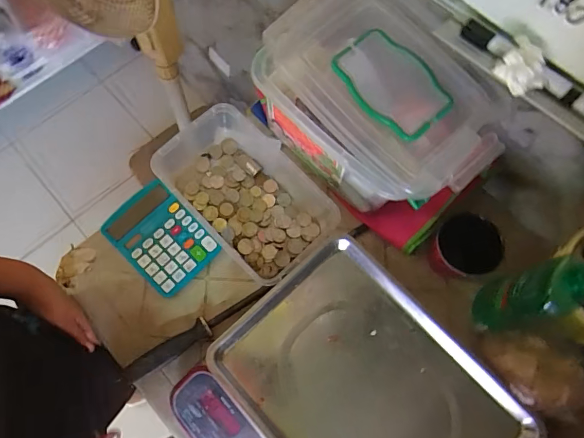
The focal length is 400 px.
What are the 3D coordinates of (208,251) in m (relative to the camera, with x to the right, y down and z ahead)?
(-0.126, 0.049, 0.602)

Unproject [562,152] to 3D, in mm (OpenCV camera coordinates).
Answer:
(356, -88, 563)

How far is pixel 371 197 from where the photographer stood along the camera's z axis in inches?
22.20

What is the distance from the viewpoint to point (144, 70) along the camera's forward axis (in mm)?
1436

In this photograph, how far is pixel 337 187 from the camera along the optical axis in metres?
0.610

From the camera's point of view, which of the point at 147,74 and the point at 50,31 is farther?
the point at 147,74

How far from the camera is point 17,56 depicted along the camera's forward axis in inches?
48.04

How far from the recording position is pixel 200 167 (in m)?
0.646

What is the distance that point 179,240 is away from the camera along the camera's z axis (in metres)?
0.591

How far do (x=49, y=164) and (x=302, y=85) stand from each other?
1.309m

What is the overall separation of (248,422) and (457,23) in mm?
536

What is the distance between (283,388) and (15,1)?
4.646 ft

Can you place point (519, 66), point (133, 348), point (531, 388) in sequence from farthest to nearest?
point (133, 348) > point (531, 388) > point (519, 66)

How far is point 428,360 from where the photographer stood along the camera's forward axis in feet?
3.173

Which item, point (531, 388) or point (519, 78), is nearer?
point (519, 78)

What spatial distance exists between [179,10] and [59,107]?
63.1 centimetres

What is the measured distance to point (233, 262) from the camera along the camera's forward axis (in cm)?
60.4

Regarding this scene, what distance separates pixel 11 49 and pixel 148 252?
3.477 ft

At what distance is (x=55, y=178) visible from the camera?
1.479 meters

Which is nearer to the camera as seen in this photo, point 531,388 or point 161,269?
point 531,388

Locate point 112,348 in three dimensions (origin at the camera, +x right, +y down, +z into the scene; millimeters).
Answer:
(-256, 184, 555)

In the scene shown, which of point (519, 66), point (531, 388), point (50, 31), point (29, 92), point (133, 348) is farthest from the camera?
point (29, 92)

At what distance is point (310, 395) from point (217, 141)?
734 millimetres
